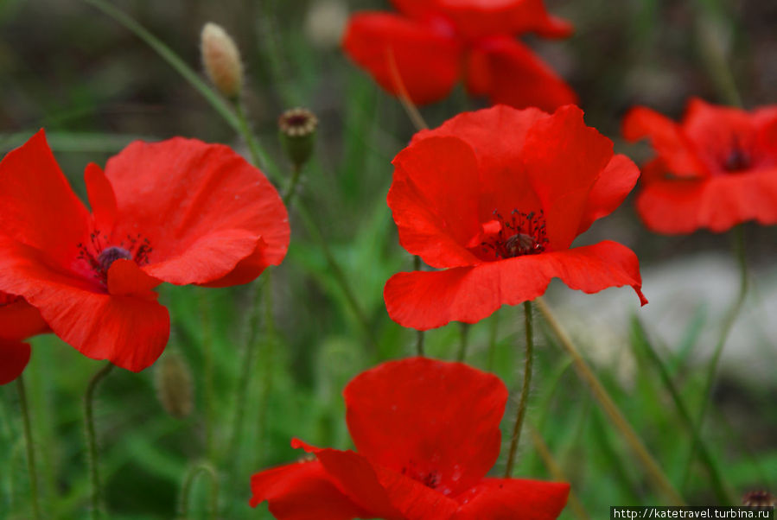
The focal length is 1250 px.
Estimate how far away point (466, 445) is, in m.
0.32
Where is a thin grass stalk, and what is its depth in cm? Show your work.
Pixel: (613, 410)
Edge pixels: (537, 300), (677, 504)
Size in the image = sqrt((677 - 537)^2 + (504 - 300)^2) = 247 px
Real size ≈ 7.3 cm
Depth = focal length * real size / size in the image = 1250 * 7.3 / 247 = 36.9 cm
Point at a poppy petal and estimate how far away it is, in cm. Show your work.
Pixel: (505, 284)
Edge pixels: (385, 305), (637, 261)
Size in the image = sqrt((637 - 385)^2 + (305 - 261)^2) = 256 px
Real size ≈ 6.2 cm
Depth = focal length * real size / size in the image = 1250 * 6.2 / 256 = 30.3 cm
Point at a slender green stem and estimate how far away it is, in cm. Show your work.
Pixel: (719, 344)
Edge pixels: (683, 484), (740, 225)
Size in the image = sqrt((740 - 683)^2 + (484 - 225)^2) = 265 px
Real size ≈ 8.7 cm
Depth = focal length * real size / size in the image = 1250 * 8.7 / 265 = 41.0 cm
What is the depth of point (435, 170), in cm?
32.7
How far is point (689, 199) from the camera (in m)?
0.43
